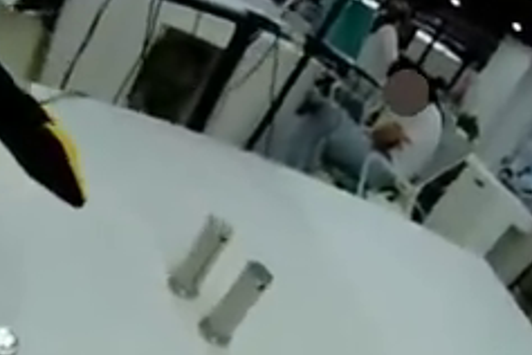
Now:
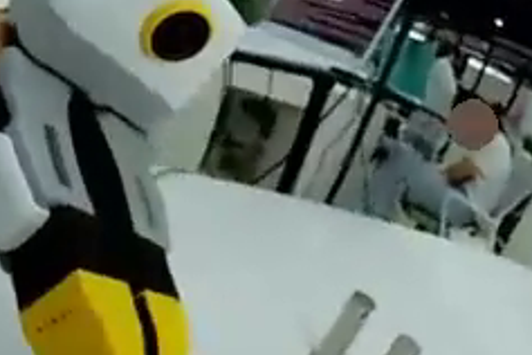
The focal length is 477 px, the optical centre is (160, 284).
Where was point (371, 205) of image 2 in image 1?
[295, 158]
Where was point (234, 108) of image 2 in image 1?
[169, 48]
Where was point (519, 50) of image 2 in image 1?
[471, 32]
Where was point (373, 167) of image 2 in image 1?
[301, 121]
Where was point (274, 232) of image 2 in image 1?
[162, 161]
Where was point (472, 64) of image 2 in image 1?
[420, 36]
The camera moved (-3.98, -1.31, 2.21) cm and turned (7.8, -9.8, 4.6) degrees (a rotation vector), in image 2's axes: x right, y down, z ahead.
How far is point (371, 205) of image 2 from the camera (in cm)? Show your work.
Match in image 1: (295, 158)
Lens distortion: too large to triangulate
Estimated depth ≈ 203.3 cm
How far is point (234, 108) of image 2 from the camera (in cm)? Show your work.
Match in image 1: (169, 48)
Lens distortion: too large to triangulate
Estimated depth ≈ 226.6 cm
